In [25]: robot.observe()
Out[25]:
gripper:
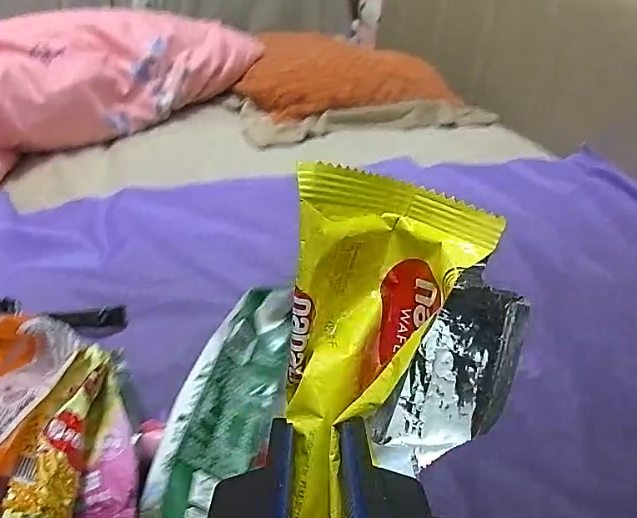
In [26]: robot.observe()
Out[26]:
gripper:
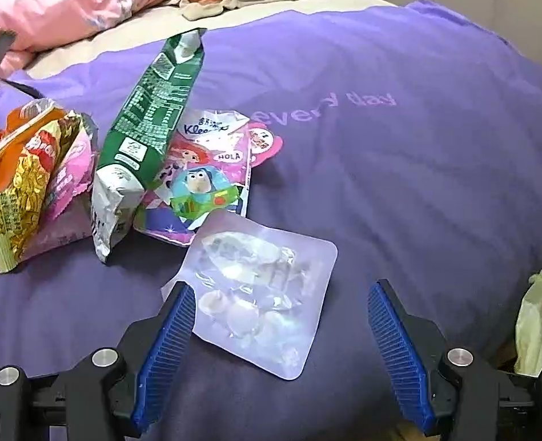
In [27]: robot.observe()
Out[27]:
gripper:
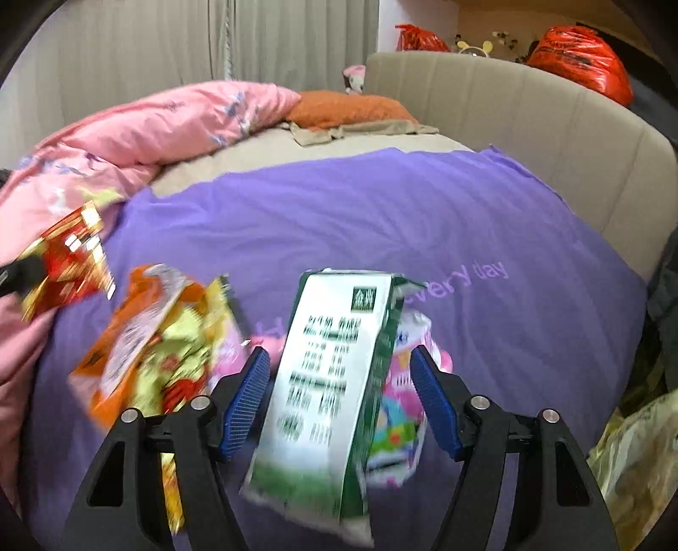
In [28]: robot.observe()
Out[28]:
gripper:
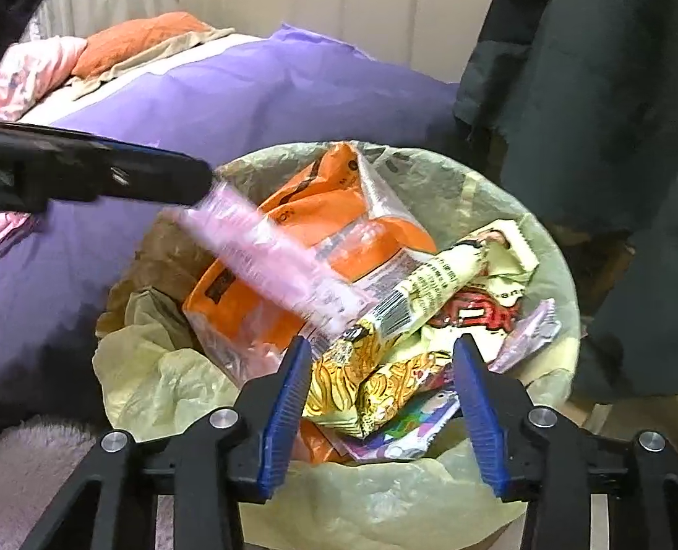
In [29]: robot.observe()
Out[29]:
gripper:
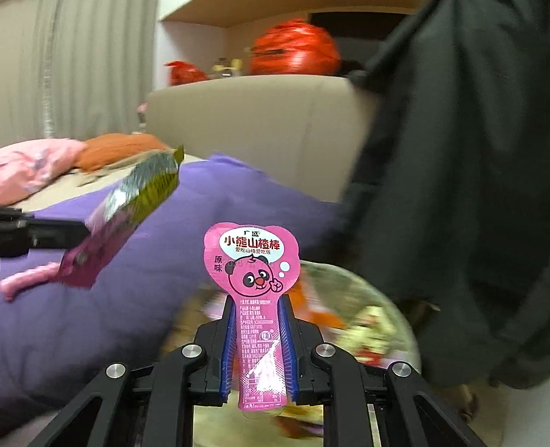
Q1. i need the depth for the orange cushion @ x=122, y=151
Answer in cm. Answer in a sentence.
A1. The orange cushion @ x=122, y=151 lies at roughly 85.1 cm from the camera.

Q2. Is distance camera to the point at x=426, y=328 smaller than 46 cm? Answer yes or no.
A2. yes

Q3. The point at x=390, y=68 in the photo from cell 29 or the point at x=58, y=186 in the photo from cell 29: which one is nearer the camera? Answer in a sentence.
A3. Out of the point at x=390, y=68 in the photo from cell 29 and the point at x=58, y=186 in the photo from cell 29, closest to the camera is the point at x=390, y=68 in the photo from cell 29.

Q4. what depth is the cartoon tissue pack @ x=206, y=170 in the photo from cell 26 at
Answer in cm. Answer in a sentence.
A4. The cartoon tissue pack @ x=206, y=170 in the photo from cell 26 is at a depth of 21.7 cm.

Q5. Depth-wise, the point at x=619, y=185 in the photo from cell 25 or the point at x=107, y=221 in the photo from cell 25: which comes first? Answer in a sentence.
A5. The nearer to the camera, of the point at x=619, y=185 in the photo from cell 25 and the point at x=107, y=221 in the photo from cell 25, is the point at x=107, y=221 in the photo from cell 25.

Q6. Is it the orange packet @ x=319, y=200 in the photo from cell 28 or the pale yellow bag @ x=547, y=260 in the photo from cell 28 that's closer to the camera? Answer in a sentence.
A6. Checking the orange packet @ x=319, y=200 in the photo from cell 28 against the pale yellow bag @ x=547, y=260 in the photo from cell 28, the one with less depth is the pale yellow bag.

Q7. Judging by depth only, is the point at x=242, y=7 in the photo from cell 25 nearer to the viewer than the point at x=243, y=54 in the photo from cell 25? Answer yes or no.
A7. no

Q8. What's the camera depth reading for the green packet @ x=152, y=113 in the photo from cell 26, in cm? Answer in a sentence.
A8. The distance from the camera to the green packet @ x=152, y=113 in the photo from cell 26 is 20.1 cm.

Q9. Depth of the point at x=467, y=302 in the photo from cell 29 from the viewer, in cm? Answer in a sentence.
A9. The scene depth at the point at x=467, y=302 in the photo from cell 29 is 25.1 cm.

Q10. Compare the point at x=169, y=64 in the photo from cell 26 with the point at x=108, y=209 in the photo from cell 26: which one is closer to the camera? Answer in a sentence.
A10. Comparing how far the point at x=169, y=64 in the photo from cell 26 and the point at x=108, y=209 in the photo from cell 26 are from the camera, the nearer is the point at x=108, y=209 in the photo from cell 26.

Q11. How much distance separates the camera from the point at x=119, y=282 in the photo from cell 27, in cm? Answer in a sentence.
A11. By my estimate, the point at x=119, y=282 in the photo from cell 27 is 23.7 cm from the camera.

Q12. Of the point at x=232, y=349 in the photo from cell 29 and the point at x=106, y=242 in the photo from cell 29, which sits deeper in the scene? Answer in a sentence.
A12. Between the point at x=232, y=349 in the photo from cell 29 and the point at x=106, y=242 in the photo from cell 29, the object deeper in the scene is the point at x=106, y=242 in the photo from cell 29.

